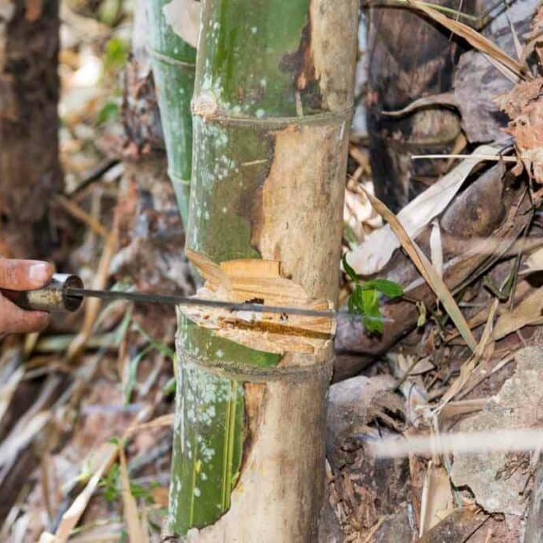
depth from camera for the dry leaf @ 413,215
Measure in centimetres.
about 123.5 cm

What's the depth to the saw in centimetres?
about 112.3 cm

